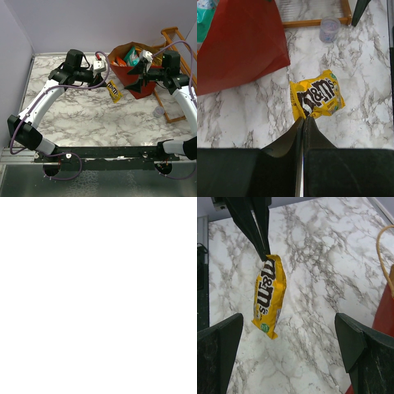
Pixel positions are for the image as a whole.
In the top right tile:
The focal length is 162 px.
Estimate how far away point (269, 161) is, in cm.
4.0
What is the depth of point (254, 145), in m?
0.410
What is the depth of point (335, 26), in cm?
47.2
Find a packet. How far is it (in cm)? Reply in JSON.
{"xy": [317, 97], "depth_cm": 16.1}
